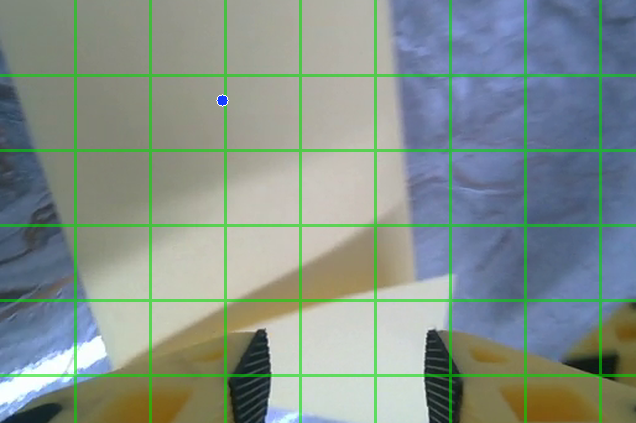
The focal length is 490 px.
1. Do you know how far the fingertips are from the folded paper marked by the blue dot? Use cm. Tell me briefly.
Approximately 6.5 centimeters.
